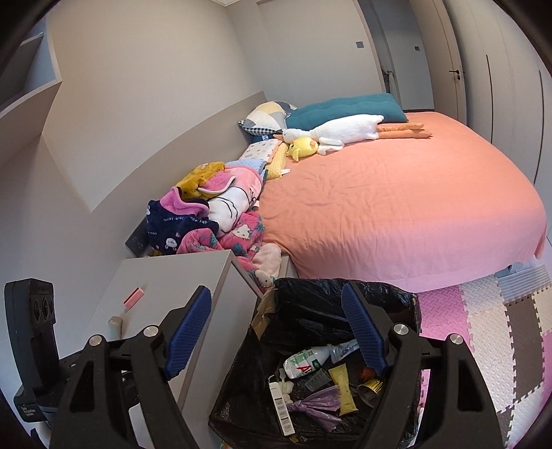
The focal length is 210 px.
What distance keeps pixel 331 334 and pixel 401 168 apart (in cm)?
88.7

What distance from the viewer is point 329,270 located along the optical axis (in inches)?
32.84

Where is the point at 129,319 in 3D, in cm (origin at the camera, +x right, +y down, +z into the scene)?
(-36.5, 21.3, 39.7)

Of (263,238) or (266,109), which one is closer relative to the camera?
(263,238)

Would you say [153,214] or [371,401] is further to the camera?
[153,214]

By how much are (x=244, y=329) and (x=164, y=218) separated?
1.524ft

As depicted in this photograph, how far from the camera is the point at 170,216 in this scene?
66.2cm

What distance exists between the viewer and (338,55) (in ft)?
5.999

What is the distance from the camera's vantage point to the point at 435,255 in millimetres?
668

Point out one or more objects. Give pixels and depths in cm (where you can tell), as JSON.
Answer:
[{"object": "pink card", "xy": [134, 296], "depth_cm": 42.9}, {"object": "foam mat floor", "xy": [490, 321]}, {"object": "small pale cylinder", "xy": [116, 326], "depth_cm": 34.4}]

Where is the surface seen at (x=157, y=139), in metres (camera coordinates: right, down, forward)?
(-0.565, -0.443, 0.817)

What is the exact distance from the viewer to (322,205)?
93.0 cm

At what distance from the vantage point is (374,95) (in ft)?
5.000

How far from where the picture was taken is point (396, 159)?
99.4cm

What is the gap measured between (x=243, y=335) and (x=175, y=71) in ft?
4.611

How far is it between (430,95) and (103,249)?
4.613 metres

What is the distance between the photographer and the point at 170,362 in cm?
6.2

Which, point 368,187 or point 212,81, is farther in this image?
point 212,81
